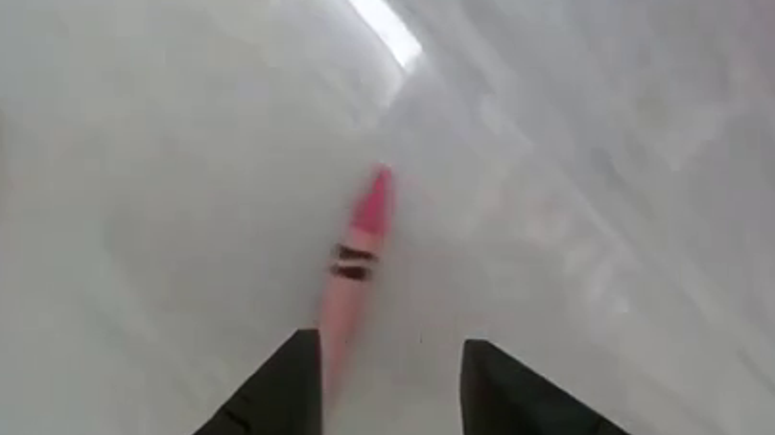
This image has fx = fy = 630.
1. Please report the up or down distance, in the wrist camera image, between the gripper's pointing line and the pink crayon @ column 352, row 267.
up by 0.9 cm
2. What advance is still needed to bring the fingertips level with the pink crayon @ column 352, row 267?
~2.6 cm
